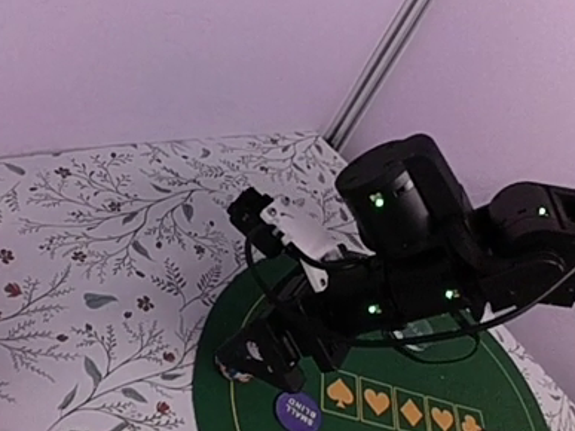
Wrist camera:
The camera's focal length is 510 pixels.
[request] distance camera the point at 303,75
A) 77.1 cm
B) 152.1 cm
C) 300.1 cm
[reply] A)
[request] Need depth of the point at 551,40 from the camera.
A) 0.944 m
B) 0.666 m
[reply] B)
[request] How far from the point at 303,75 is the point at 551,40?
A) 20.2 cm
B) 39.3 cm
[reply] B)
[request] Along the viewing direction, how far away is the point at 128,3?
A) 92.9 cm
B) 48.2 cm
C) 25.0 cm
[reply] B)
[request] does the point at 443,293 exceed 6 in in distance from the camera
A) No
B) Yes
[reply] B)
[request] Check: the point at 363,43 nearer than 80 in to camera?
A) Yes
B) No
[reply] A)
